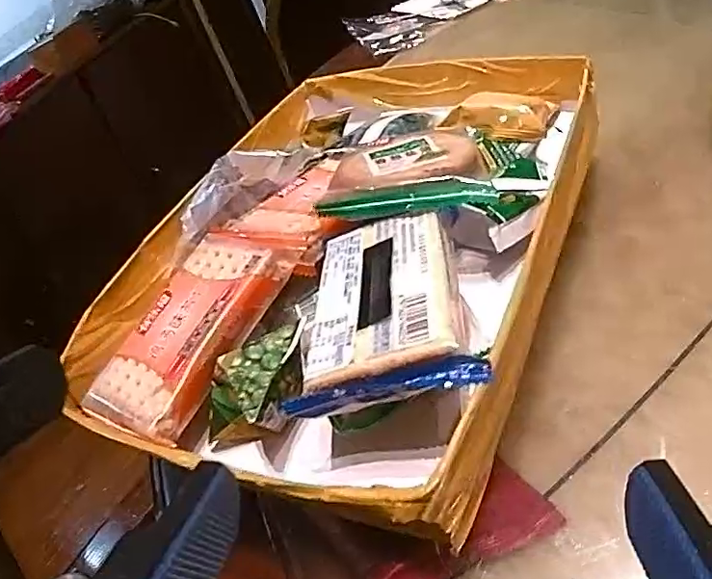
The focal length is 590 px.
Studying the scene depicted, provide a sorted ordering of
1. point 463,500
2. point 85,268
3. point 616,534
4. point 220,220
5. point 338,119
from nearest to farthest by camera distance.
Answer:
point 463,500 < point 616,534 < point 220,220 < point 338,119 < point 85,268

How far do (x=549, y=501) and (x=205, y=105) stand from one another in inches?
57.19

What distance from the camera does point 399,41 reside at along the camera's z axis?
655 millimetres

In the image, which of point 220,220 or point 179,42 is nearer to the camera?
point 220,220

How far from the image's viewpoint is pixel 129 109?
1.230 metres

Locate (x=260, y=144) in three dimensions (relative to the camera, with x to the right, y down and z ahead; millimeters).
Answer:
(-70, -104, 416)

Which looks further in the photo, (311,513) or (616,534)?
(311,513)

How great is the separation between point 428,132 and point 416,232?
0.097 meters

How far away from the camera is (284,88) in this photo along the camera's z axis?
1807mm

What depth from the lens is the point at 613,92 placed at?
438mm

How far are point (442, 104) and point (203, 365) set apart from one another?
0.264 metres

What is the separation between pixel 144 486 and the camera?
0.650 meters

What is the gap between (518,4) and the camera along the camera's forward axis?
2.124 ft

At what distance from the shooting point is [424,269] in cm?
22.9

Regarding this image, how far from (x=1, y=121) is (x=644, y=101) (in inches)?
40.83

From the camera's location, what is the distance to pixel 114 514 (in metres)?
0.635

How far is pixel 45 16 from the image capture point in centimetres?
118.2

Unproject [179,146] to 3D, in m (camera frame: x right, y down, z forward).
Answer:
(-0.437, -0.349, 1.386)

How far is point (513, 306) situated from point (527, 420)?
0.251ft

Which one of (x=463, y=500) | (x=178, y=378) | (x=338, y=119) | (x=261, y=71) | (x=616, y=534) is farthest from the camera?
(x=261, y=71)

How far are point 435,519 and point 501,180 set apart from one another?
0.180m

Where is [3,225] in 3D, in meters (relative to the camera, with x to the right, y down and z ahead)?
(-0.602, -0.112, 0.877)

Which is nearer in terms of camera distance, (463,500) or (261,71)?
(463,500)
